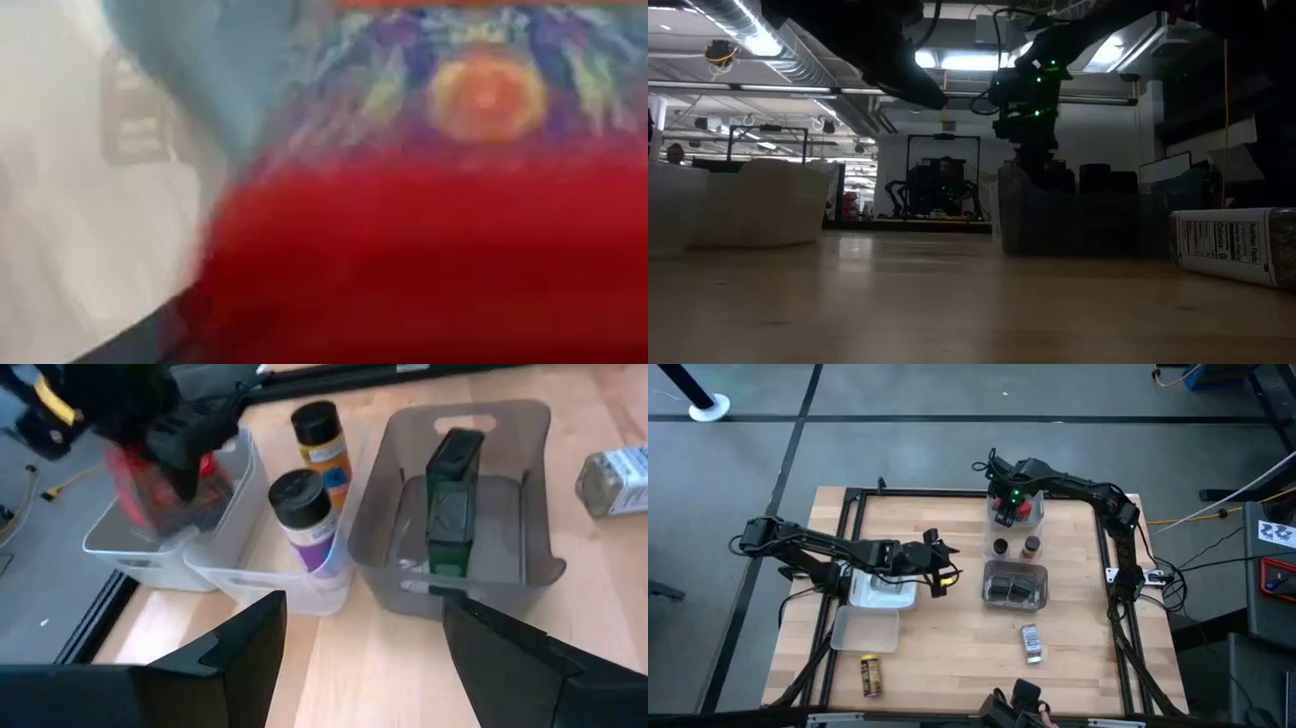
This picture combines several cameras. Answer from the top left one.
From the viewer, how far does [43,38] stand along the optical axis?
0.630ft

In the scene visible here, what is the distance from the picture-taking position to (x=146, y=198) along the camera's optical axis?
203mm

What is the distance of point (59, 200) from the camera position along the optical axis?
0.664ft

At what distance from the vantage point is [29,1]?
7.46 inches

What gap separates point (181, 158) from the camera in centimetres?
20.1

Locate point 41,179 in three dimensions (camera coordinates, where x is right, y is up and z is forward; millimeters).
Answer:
(-71, 1, 201)

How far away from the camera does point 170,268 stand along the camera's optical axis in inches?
8.19

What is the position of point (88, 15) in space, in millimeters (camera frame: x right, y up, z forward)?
(-58, 41, 191)

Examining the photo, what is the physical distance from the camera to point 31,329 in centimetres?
21.1

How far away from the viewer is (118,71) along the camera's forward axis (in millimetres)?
195

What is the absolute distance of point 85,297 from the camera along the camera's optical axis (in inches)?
8.23
